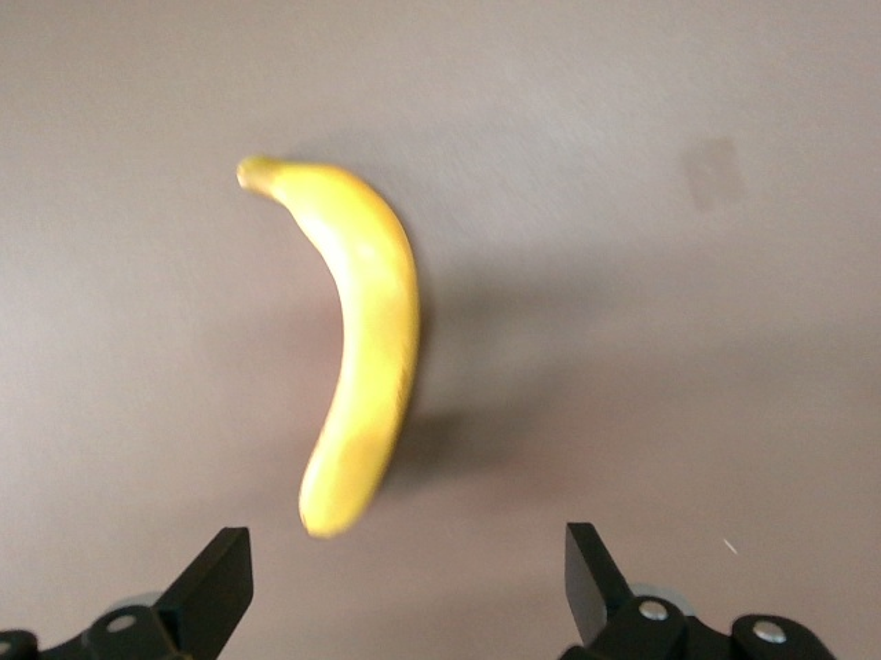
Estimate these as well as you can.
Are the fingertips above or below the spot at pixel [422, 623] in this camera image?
Above.
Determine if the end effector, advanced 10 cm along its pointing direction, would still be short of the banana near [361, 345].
No.
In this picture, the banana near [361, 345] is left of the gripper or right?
Left.
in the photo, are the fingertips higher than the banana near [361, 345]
No.
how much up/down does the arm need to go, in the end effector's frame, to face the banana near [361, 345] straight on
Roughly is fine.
5 cm up.
